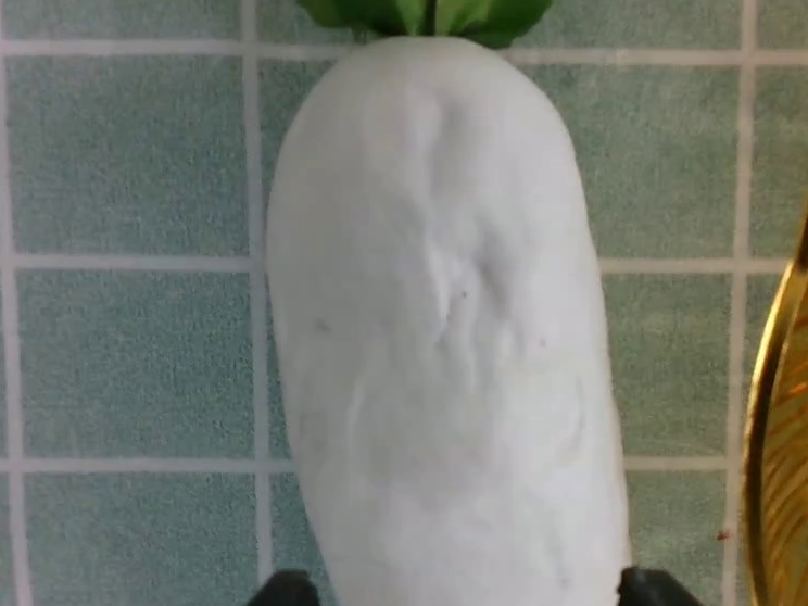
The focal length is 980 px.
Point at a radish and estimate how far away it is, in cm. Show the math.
Location: (443, 356)
Endpoints: (284, 394), (608, 354)
Size in pixels = √((608 − 284)² + (394 − 354)²) = 326 px
True size ≈ 5.1 cm
Distance from the camera = focal length × true size / size in pixels = 980 × 5.1 / 326 = 15.3 cm
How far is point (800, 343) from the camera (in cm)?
18.7
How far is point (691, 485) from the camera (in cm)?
19.9
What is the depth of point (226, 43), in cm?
18.6
